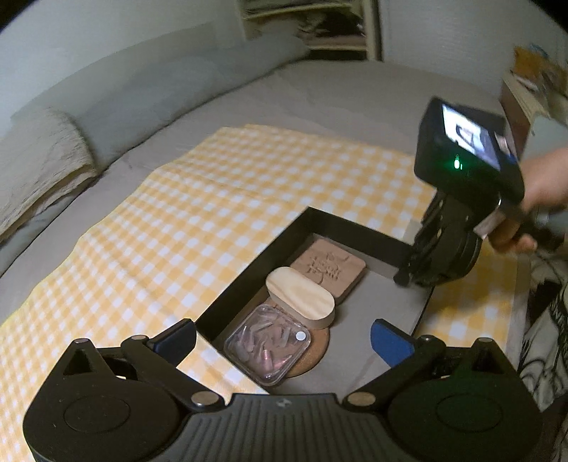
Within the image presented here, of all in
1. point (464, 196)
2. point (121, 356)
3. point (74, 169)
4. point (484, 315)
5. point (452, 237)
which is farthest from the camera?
point (74, 169)

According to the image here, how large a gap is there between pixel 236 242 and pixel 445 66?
132.2 centimetres

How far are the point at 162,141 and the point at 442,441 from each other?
0.957m

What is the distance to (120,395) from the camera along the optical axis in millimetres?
54

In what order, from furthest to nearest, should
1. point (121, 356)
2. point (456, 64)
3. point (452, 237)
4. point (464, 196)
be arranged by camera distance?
point (456, 64) > point (452, 237) > point (464, 196) > point (121, 356)

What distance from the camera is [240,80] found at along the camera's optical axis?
101.6cm

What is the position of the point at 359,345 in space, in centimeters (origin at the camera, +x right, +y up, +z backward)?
(8.2, -9.4, -26.4)

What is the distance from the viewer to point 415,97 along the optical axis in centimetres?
69.4

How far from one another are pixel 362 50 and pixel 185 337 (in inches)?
59.86

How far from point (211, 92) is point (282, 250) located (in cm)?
99.5

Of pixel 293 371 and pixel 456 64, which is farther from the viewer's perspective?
pixel 456 64

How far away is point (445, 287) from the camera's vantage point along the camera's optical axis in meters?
0.282

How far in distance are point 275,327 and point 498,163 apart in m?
0.255

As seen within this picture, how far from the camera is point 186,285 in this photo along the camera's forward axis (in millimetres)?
360

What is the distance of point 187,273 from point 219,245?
6.6 centimetres

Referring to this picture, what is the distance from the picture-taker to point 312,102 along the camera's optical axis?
74.4cm

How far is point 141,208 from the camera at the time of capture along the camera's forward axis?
51.2 centimetres

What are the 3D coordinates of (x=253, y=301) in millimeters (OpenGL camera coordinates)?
(-34, -49, -301)

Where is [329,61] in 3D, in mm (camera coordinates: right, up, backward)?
(255, 1062, -1125)

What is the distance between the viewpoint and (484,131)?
0.394ft

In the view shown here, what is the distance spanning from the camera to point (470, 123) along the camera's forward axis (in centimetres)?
12.2

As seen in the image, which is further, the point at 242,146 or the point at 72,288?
the point at 242,146
